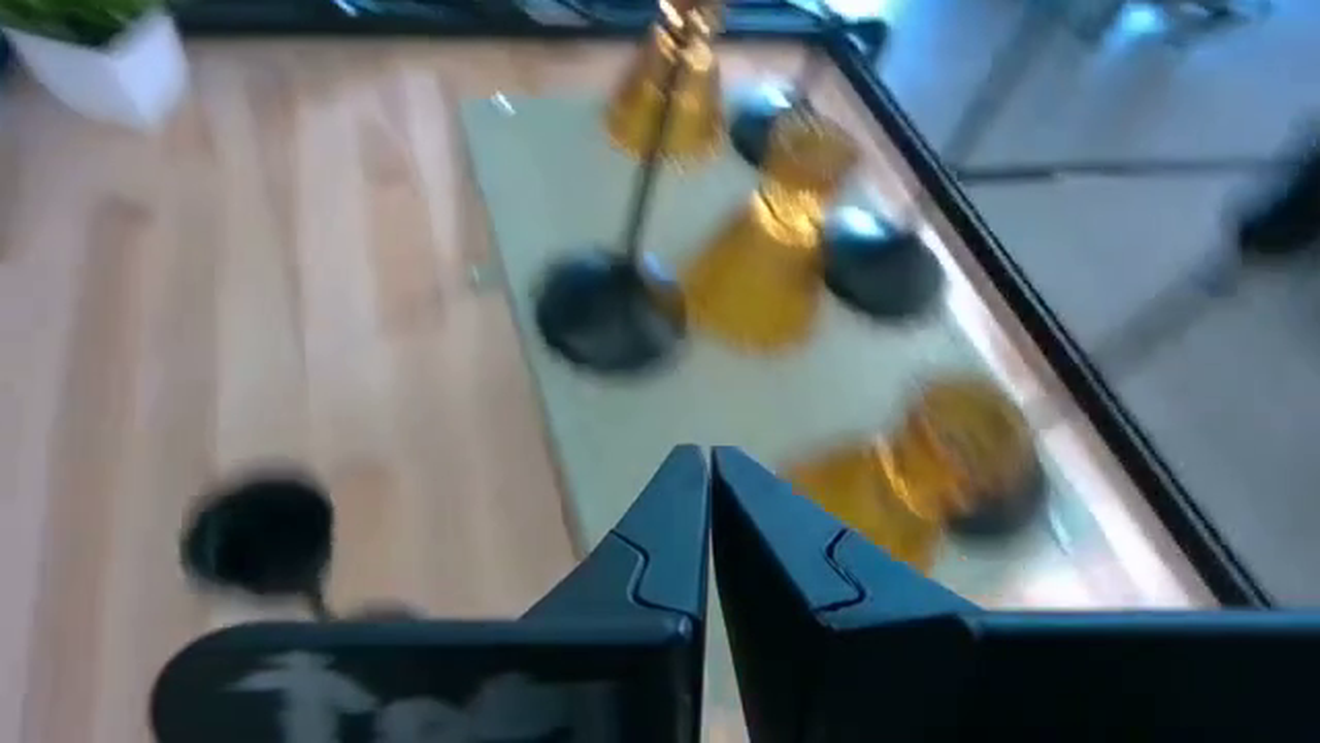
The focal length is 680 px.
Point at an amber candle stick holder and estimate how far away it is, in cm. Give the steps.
Pixel: (753, 271)
Edge pixels: (724, 341), (845, 132)
Size in pixels = √((845 - 724)² + (341 - 132)²) = 241 px
Real size ≈ 10.0 cm
Distance from the camera = focal length × real size / size in pixels = 680 × 10.0 / 241 = 28.2 cm
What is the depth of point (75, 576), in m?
0.320
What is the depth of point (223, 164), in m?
0.483
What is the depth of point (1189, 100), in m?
2.738
